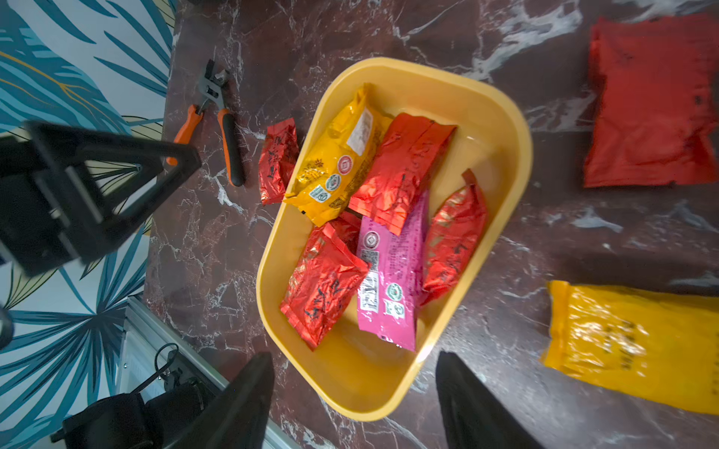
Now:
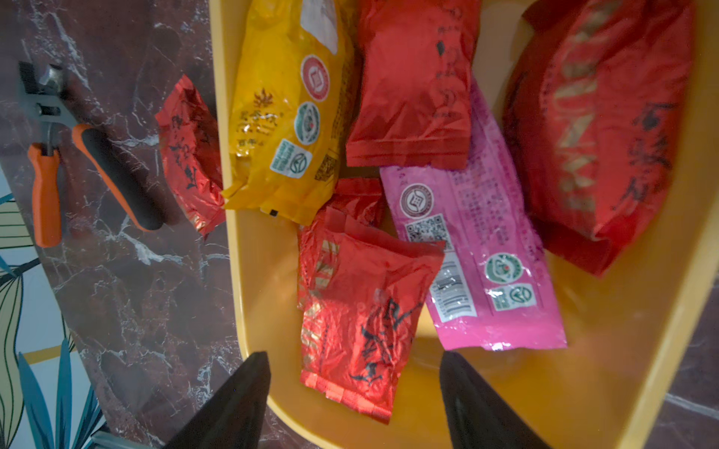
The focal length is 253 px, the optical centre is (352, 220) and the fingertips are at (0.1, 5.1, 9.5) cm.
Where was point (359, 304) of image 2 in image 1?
[322, 274]
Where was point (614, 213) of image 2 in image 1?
[433, 282]
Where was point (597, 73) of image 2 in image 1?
[452, 221]
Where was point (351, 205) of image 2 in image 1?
[344, 227]
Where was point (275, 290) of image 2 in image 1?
[287, 253]
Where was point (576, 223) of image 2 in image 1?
[422, 281]
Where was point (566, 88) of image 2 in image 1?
[440, 221]
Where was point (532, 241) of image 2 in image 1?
[413, 285]
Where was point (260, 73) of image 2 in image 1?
[322, 153]
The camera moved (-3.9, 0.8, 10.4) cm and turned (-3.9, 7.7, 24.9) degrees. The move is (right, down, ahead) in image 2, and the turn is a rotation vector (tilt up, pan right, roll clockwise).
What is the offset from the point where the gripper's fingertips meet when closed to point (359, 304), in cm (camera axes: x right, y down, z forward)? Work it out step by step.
Same point in image 1: (322, 274)
Lens distortion: small
Without the rotation = (322, 274) rotated by (3.9, -7.7, -24.9) degrees = (311, 272)
Parallax in x = 311 − 359 = -48 px
Pixels from centre = 311 − 352 = -41 px
Depth = (focal length × move right − pixels from centre × move ahead) / parallax = (253 × (-3.9) − (-41) × 10.4) / (-48) = (-986.7 − (-426.4)) / (-48) = -560.3 / (-48) = 11.7 cm
Right of the camera ≈ 0.3 cm
Down from the camera ≈ 3.6 cm
Offset = (right, down, depth) − fingertips = (0.3, 3.6, 11.7) − (0.1, 5.1, 9.5) = (0.2, -1.5, 2.2) cm
Is that point where the fingertips would close? no
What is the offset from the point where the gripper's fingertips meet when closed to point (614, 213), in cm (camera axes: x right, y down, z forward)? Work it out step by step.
Same point in image 1: (433, 282)
Lens distortion: small
Without the rotation = (433, 282) rotated by (3.9, -7.7, -24.9) degrees = (411, 232)
Parallax in x = 411 − 614 = -203 px
Pixels from centre = 411 − 352 = 59 px
Depth = (focal length × move right − pixels from centre × move ahead) / parallax = (253 × (-3.9) − 59 × 10.4) / (-203) = (-986.7 − 613.6) / (-203) = -1600.3 / (-203) = 7.9 cm
Right of the camera = (x − centre x) × depth / focal length = (614 − 352) × 7.9 / 253 = 8.2 cm
Down from the camera = (y − centre y) × depth / focal length = (213 − 220) × 7.9 / 253 = -0.2 cm
Offset = (right, down, depth) − fingertips = (8.2, -0.2, 7.9) − (0.1, 5.1, 9.5) = (8.1, -5.3, -1.6) cm
Is that point where the fingertips would close? no
